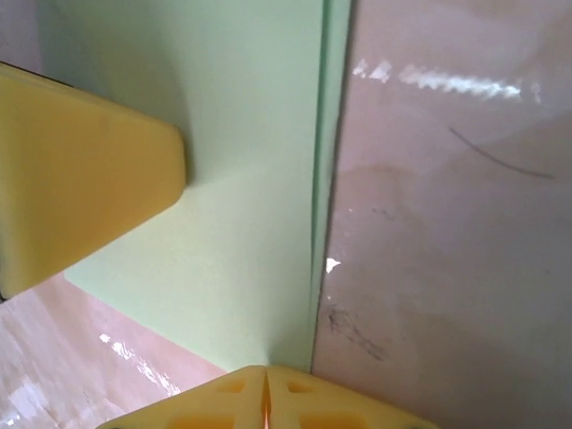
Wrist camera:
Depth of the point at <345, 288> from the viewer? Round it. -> around 7 cm
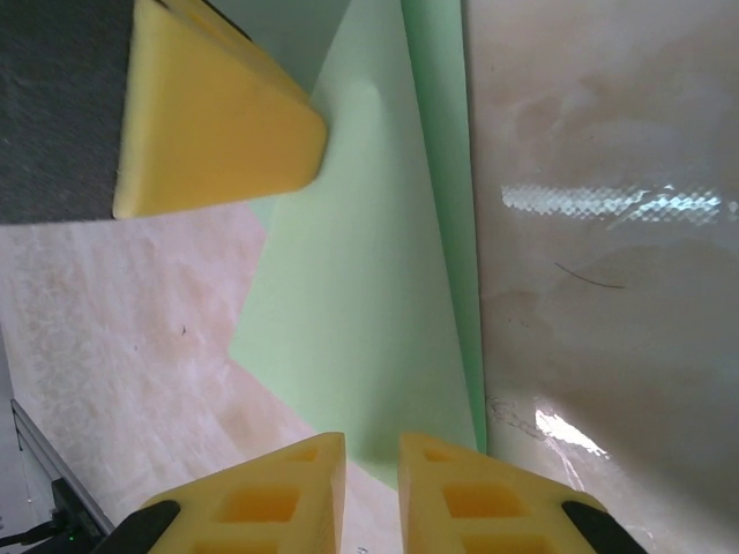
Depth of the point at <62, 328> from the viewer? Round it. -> around 36 cm
